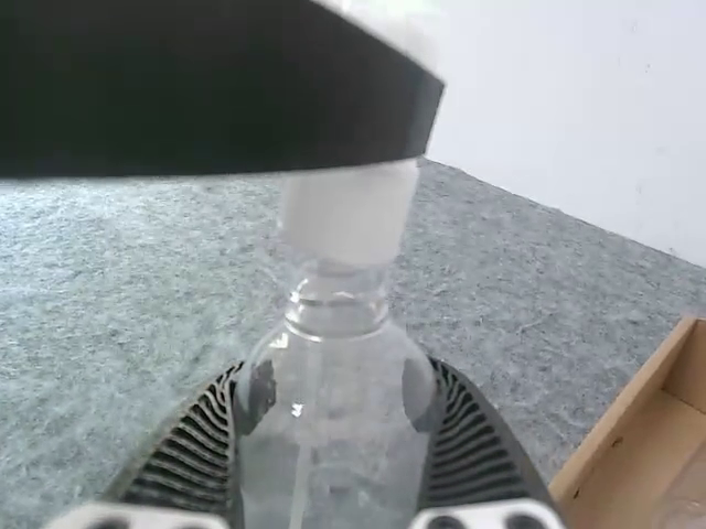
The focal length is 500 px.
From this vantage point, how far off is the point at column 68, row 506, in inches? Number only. 7.9
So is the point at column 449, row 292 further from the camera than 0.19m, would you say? yes
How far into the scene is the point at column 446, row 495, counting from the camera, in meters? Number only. 0.080
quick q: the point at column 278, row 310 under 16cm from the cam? no
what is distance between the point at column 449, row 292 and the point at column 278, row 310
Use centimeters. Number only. 11.7
